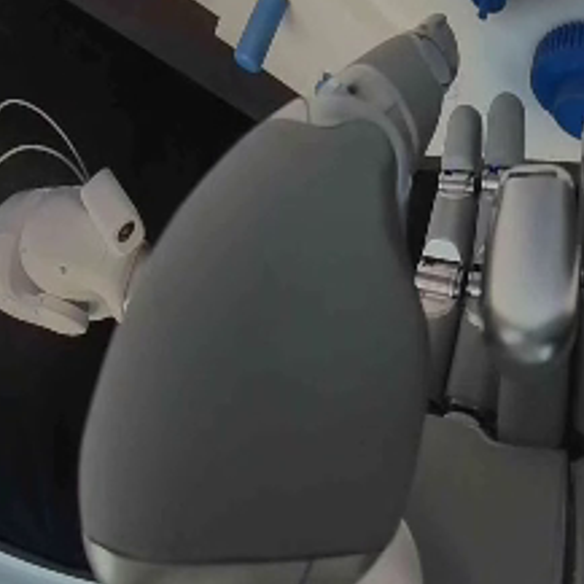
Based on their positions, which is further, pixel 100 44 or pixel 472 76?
pixel 100 44

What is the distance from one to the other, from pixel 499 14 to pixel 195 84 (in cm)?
63.2

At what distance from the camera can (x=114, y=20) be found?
1.525ft

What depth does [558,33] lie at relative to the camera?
0.096 m

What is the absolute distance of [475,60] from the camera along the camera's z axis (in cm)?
14.7

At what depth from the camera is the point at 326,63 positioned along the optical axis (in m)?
0.222

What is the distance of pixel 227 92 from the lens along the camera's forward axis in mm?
585

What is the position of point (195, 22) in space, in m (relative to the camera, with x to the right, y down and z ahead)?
(-0.108, -0.211, 0.328)

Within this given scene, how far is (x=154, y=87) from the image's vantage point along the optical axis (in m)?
0.618

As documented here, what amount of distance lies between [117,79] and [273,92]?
383 mm

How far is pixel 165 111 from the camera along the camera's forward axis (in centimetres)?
64.3

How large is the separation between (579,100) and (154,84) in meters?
0.680

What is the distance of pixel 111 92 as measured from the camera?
63.5 centimetres

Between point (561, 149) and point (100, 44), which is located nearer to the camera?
point (561, 149)

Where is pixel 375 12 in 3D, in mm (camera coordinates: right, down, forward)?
(38, -110, 154)

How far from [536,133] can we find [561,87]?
8.0cm

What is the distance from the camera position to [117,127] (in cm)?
67.2

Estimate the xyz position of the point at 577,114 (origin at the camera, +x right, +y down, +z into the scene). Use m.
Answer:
(0.110, -0.052, 0.105)

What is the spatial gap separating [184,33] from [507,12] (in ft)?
1.264

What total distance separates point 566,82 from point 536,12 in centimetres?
2.5
